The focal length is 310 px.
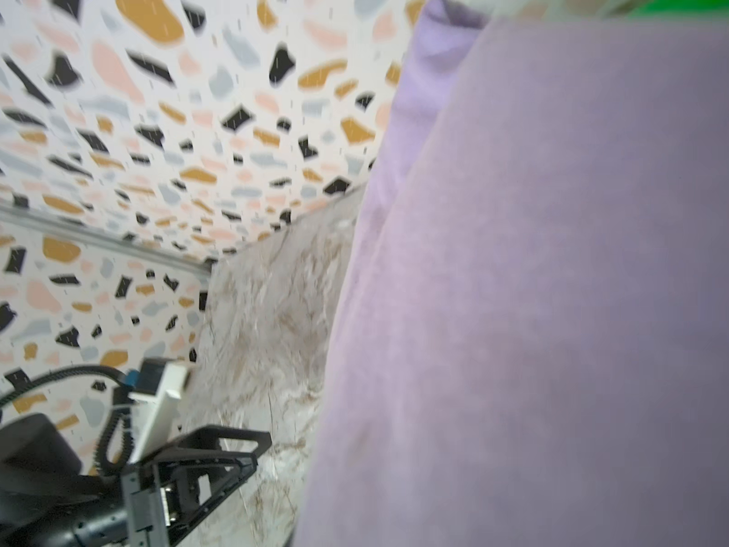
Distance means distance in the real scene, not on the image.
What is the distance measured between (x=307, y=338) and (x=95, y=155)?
0.433 metres

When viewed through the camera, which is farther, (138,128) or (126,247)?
(126,247)

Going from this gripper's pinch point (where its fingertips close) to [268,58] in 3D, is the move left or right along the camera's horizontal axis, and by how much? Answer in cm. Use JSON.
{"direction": "left", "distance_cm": 10.5}

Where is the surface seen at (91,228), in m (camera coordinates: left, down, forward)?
(0.619, -0.095, 0.675)

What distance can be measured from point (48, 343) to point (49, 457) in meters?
0.538

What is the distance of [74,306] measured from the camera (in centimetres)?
65.0

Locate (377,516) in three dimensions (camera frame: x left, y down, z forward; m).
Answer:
(-0.003, 0.046, 0.063)

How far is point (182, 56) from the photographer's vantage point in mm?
337

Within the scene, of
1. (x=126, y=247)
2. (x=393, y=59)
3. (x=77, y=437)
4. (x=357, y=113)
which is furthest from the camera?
(x=126, y=247)

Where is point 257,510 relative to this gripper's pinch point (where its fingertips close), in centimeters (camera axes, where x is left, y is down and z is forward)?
(16.6, 29.8, 38.5)

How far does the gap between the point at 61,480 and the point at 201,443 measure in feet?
0.362

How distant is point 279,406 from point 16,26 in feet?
1.765

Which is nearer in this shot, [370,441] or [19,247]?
[370,441]

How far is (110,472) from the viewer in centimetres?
27.3

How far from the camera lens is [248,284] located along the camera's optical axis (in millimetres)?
678

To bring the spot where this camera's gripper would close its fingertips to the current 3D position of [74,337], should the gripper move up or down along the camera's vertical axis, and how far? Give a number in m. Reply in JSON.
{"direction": "down", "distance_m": 0.079}

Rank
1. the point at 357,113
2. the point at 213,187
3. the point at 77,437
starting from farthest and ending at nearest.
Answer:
1. the point at 77,437
2. the point at 213,187
3. the point at 357,113

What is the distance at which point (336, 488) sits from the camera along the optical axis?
7.0 cm

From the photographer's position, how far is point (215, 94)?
38.2 cm

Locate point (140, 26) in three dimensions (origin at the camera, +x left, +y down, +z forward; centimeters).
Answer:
(23.3, -24.0, 30.8)

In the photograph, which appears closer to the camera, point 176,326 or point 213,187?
point 213,187

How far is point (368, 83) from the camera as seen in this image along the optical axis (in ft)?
1.206

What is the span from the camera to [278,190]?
55.8cm

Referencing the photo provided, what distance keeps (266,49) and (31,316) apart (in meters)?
0.698

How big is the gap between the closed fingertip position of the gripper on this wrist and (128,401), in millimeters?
303

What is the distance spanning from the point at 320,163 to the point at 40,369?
2.236 ft

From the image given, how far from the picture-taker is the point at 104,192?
55.6 centimetres
